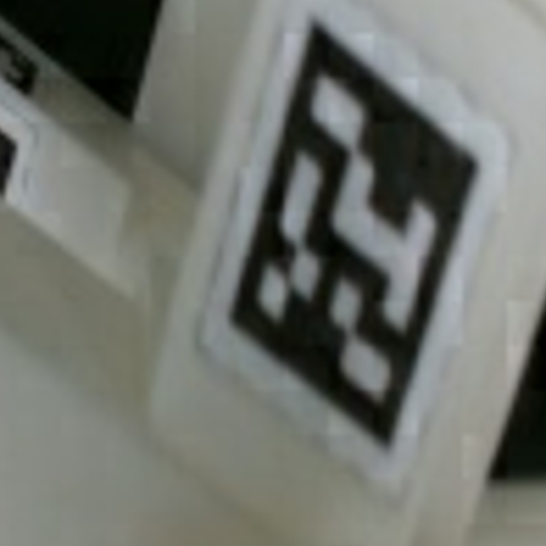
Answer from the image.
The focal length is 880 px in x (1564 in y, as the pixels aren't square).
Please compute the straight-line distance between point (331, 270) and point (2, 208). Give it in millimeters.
41 millimeters or so.
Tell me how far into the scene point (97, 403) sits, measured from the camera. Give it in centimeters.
8.2 centimeters, roughly.
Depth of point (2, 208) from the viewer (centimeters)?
It's about 10.1 centimeters away.
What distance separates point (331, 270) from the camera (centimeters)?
That's 8.6 centimeters.
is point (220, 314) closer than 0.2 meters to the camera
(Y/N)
Y.
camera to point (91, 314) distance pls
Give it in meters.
The depth is 0.095 meters.
